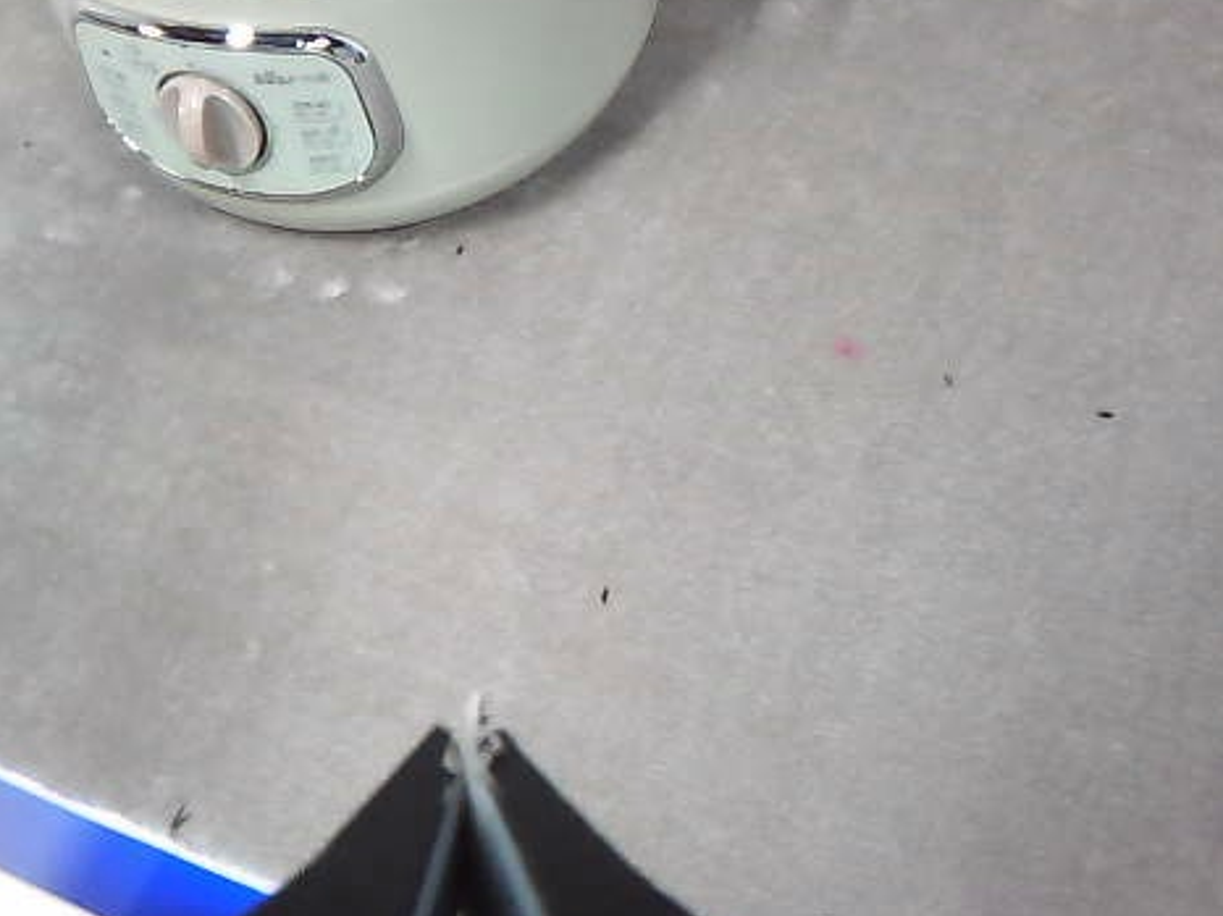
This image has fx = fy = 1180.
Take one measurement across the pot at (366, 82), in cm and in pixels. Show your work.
Real size ≈ 20.7 cm
Edge pixels: (82, 64), (631, 64)
Size in pixels = 631 − 82 = 549 px
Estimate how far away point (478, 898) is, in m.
0.112
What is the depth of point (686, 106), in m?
0.503
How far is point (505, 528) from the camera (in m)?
0.427
